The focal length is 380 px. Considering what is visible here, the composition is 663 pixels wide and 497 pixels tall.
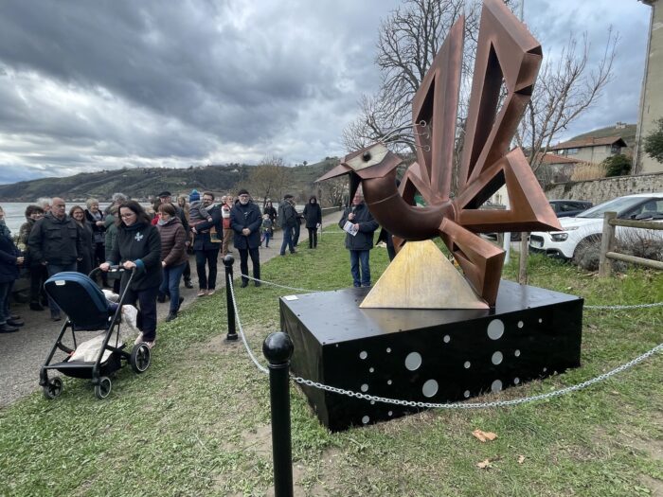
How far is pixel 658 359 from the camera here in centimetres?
405

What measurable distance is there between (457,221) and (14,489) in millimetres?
4153

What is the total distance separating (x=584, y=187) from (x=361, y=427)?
25.6 m

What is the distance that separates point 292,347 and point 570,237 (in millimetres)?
8576

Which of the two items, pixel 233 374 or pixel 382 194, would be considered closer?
pixel 382 194

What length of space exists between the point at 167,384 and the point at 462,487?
3009mm

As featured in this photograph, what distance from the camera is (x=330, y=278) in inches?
342

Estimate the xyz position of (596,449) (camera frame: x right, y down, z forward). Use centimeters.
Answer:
(191, 145, 272)

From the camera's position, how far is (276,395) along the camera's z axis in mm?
1755

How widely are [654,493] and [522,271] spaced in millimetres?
5258

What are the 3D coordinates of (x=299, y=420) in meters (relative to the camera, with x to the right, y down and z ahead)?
(-0.26, 1.44, 3.13)

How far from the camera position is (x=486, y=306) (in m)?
3.55

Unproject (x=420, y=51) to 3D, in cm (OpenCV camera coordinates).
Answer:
(414, -921, 1759)

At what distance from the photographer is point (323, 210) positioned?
30703mm

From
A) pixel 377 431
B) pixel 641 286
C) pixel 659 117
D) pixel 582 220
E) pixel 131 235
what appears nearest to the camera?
pixel 377 431

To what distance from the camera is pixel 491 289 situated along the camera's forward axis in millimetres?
3518

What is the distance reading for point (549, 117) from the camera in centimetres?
816

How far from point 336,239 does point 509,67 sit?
1414 cm

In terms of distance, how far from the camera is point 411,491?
2373mm

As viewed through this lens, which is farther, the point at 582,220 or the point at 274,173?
the point at 274,173

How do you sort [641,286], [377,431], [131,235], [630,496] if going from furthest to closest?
1. [641,286]
2. [131,235]
3. [377,431]
4. [630,496]

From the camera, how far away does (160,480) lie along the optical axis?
8.36ft
